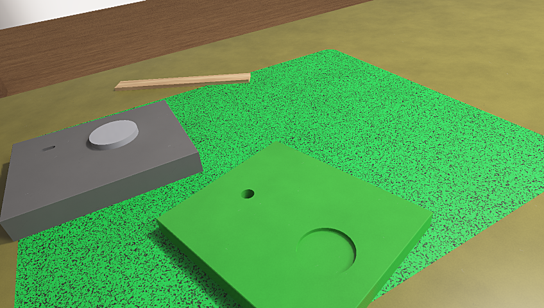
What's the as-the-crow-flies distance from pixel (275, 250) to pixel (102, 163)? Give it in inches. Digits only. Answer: 7.9
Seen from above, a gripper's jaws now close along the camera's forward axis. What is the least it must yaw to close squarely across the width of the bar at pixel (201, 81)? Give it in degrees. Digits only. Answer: 4
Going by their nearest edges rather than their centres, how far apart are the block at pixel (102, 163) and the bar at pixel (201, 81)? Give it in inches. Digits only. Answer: 3.5
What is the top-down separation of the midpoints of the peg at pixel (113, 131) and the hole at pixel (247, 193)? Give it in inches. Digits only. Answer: 7.0
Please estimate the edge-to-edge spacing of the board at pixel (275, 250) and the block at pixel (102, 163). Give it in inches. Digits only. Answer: 1.5
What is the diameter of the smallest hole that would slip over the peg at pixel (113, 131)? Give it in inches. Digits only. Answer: 1.9
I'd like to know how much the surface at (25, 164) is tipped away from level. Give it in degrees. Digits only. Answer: 0
